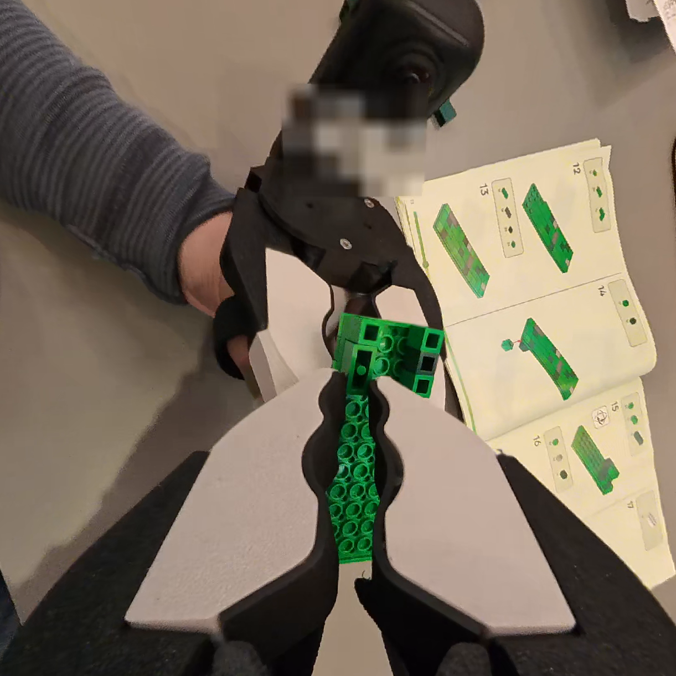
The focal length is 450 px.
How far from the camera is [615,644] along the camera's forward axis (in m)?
0.053

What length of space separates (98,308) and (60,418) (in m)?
0.068

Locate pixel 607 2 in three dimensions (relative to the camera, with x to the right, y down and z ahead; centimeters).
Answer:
(20.1, -24.1, 37.0)

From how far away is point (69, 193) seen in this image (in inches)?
9.05

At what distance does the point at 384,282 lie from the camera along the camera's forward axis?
0.706 feet

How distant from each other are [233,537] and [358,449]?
8.0 centimetres

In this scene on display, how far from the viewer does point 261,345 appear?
0.155m

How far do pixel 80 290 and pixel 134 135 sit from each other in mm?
95

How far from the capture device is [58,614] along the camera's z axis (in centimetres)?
5.9

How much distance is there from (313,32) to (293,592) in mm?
333

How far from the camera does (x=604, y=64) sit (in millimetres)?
369

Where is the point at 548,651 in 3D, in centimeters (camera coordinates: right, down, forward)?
(2.8, 4.2, 5.2)

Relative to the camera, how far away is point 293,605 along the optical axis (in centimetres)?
6.3

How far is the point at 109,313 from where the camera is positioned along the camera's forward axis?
0.895 feet

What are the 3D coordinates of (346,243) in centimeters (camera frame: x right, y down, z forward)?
(0.4, -3.8, 20.3)

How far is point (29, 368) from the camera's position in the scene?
0.260 metres
